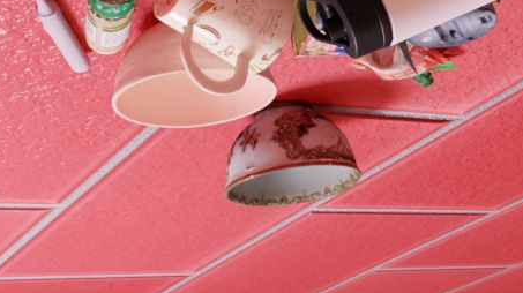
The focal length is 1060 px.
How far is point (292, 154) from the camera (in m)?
1.192
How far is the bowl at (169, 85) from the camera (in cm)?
99.5
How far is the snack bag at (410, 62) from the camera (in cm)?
114.7
